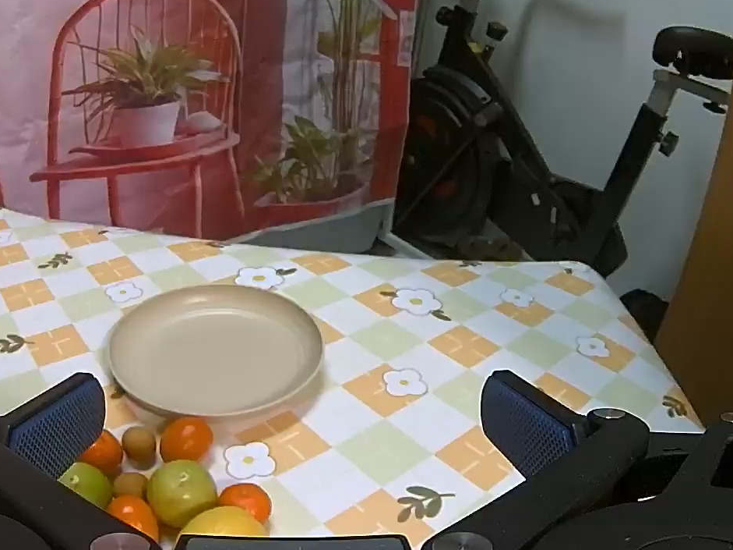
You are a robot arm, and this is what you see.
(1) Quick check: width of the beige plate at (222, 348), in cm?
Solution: Around 19.4 cm across.
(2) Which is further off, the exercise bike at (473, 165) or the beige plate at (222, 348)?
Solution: It would be the exercise bike.
